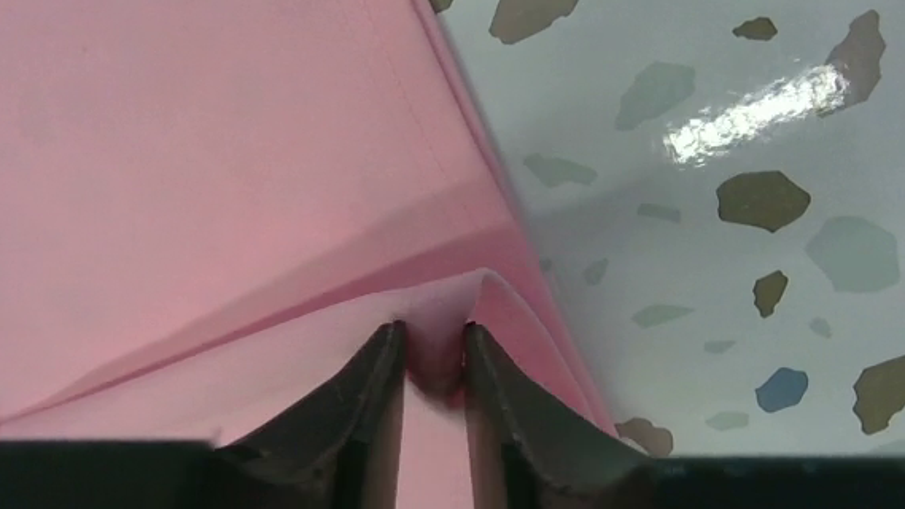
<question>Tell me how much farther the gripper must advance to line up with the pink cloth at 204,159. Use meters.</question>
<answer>0.061 meters</answer>
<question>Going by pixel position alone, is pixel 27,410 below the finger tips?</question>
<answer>yes</answer>
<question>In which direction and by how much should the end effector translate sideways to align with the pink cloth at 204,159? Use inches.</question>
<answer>left 2.7 inches</answer>
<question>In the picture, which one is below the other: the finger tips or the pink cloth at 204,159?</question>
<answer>the finger tips</answer>
